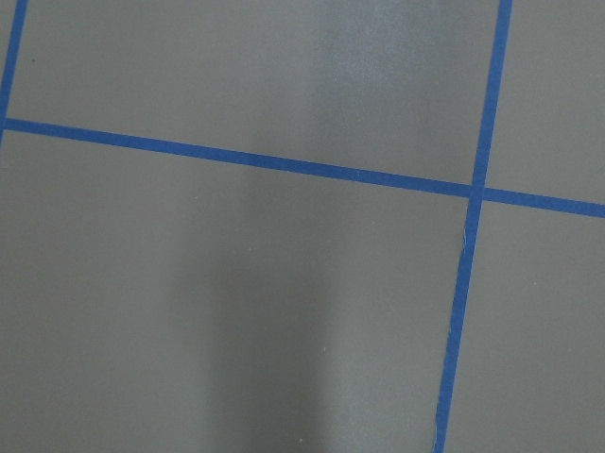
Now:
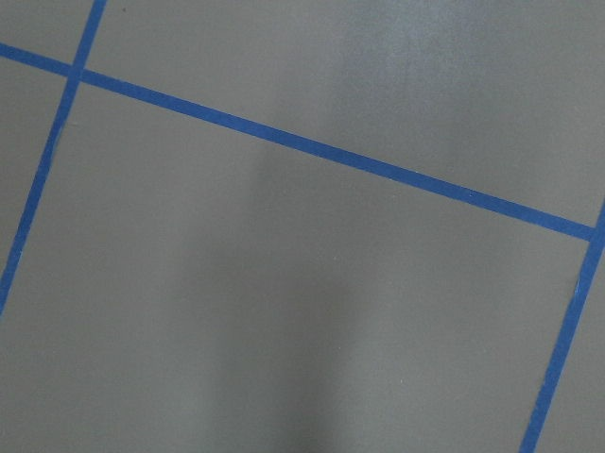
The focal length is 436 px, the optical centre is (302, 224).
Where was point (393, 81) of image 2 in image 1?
[276, 86]
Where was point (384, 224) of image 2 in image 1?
[288, 211]
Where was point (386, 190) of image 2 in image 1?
[285, 181]
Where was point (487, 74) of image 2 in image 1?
[356, 67]
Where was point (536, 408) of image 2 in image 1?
[447, 353]
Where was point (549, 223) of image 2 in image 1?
[431, 187]
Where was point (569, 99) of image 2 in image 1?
[430, 77]
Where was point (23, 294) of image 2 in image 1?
out of view
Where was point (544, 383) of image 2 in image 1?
[451, 330]
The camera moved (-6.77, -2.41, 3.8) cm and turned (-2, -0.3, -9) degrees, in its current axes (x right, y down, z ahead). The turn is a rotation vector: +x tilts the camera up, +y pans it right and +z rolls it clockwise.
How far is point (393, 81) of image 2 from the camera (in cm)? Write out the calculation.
In image 1: (276, 86)
Lens distortion: small
Without the rotation = (276, 86) rotated by (2, 0.3, 9) degrees = (301, 67)
Disparity in x = 301 - 393 = -92 px
Pixels from centre = 301 - 302 = -1 px
Depth = (focal length * move right - pixels from centre * move ahead) / disparity = (436 * (-6.77) - (-1) * 3.8) / (-92) = (-2951.72 - (-3.8)) / (-92) = -2947.92 / (-92) = 32.0 cm
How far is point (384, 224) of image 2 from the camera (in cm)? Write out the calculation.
In image 1: (288, 211)
Lens distortion: small
Without the rotation = (288, 211) rotated by (2, 0.3, 9) degrees = (294, 194)
Disparity in x = 294 - 384 = -90 px
Pixels from centre = 294 - 302 = -8 px
Depth = (focal length * move right - pixels from centre * move ahead) / disparity = (436 * (-6.77) - (-8) * 3.8) / (-90) = (-2951.72 - (-30.4)) / (-90) = -2921.32 / (-90) = 32.5 cm
